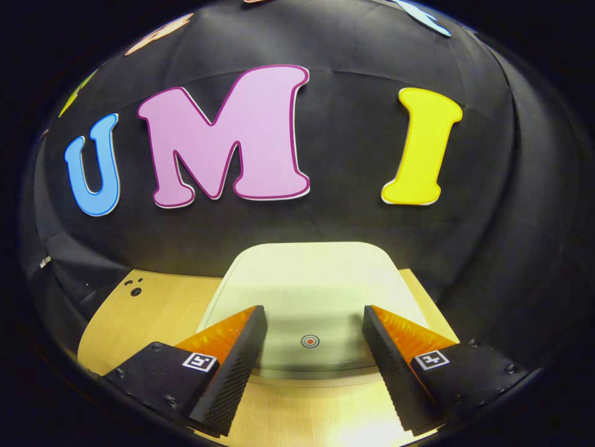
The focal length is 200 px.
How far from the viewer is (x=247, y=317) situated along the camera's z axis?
0.411ft

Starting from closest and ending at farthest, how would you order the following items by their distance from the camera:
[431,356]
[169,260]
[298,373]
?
[431,356], [298,373], [169,260]

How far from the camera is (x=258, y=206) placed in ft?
1.329

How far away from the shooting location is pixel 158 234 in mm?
452

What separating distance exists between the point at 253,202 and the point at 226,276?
0.714ft

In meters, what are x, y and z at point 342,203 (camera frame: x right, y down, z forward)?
(0.093, -0.048, 0.406)

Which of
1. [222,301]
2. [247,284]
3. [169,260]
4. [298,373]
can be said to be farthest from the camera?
[169,260]

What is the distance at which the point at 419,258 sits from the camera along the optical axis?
0.524 m

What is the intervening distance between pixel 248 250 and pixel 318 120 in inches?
10.61

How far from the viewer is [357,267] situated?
22.0cm

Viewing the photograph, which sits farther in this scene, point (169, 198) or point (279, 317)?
point (169, 198)

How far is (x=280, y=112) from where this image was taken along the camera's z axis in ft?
0.962

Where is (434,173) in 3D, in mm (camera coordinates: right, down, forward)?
(299, -129, 351)

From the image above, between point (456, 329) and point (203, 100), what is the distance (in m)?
1.094

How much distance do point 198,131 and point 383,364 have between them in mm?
428

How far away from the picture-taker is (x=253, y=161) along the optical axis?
344mm

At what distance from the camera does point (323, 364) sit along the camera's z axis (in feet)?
0.353

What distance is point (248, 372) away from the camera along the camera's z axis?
0.262 ft

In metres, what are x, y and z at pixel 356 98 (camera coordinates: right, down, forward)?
(0.099, -0.253, 0.276)

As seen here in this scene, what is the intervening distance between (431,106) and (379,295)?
0.400 meters

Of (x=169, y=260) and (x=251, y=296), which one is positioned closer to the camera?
(x=251, y=296)

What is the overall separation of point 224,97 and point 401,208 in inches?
17.86

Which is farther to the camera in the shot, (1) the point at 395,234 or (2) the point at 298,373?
(1) the point at 395,234
